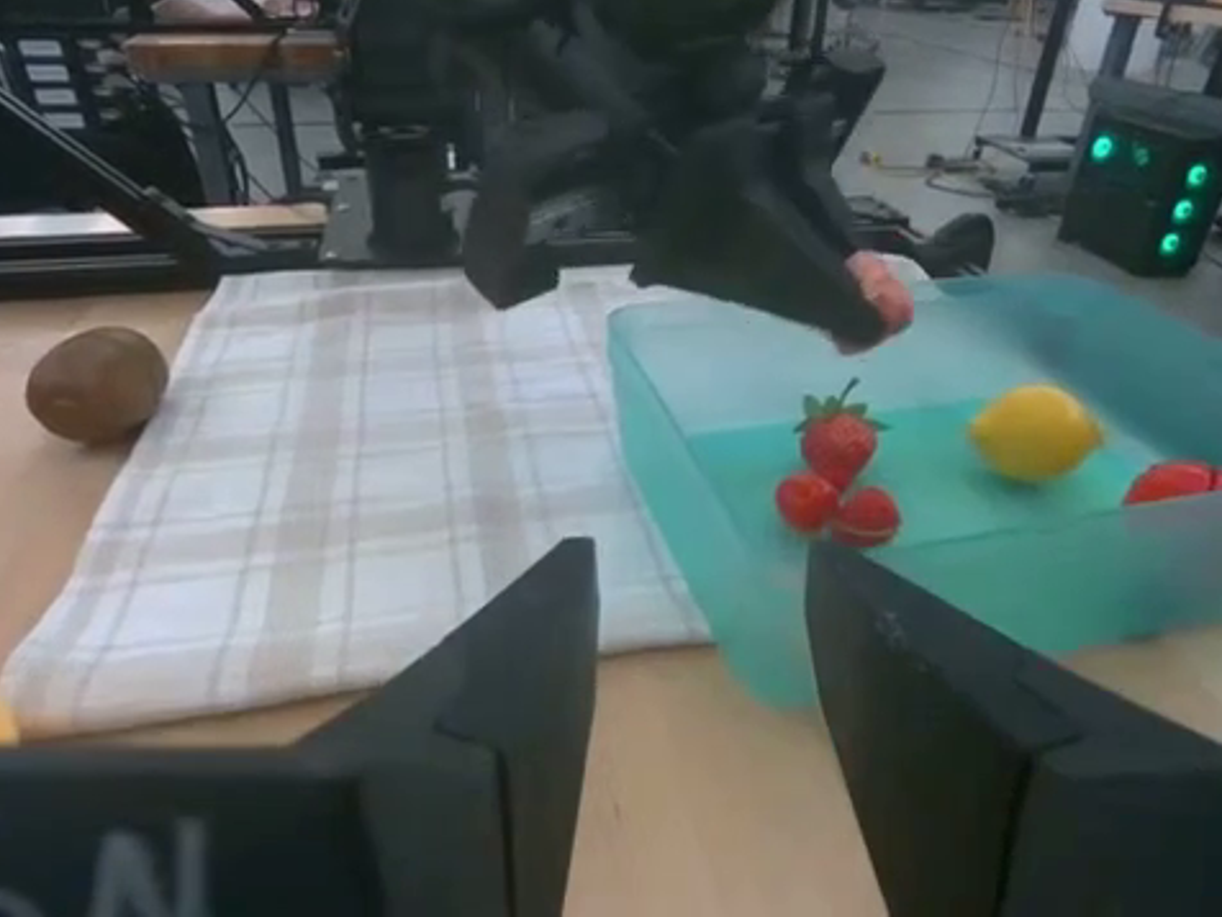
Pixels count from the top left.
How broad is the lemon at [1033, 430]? roughly 4.6 centimeters
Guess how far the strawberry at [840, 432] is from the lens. Estimated at 36.6 centimeters.
